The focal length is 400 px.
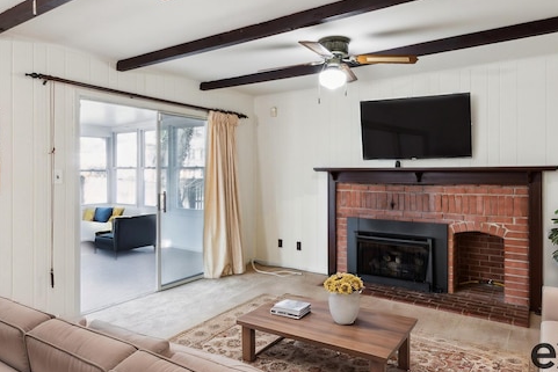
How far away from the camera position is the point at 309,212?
5376 millimetres

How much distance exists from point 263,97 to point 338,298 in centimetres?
376

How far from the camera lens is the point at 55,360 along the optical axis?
132 centimetres

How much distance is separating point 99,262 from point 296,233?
308 cm

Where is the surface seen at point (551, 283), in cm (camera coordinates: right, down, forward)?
(263, 94, 390)

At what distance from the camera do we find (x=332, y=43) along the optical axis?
337 centimetres

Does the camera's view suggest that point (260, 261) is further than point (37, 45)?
Yes

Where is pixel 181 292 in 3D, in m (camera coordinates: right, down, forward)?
(-1.09, 1.19, 4.49)

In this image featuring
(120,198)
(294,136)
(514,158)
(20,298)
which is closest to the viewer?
(20,298)

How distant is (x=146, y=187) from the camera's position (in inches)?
287

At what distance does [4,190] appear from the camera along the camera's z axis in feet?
10.4

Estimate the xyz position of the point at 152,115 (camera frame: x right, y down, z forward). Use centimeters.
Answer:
(-212, -118, 674)

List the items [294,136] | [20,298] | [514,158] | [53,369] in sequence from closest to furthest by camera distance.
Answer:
[53,369], [20,298], [514,158], [294,136]

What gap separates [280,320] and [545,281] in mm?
2856

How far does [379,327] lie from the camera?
8.42 ft

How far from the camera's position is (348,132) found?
16.5 feet

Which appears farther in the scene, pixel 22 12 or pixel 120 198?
pixel 120 198

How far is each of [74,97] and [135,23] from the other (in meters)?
1.08

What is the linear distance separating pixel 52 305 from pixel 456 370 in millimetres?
3281

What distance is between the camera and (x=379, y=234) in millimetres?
4767

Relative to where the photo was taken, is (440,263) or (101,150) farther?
(101,150)

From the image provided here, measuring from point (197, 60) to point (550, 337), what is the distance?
359cm

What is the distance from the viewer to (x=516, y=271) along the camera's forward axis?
398cm
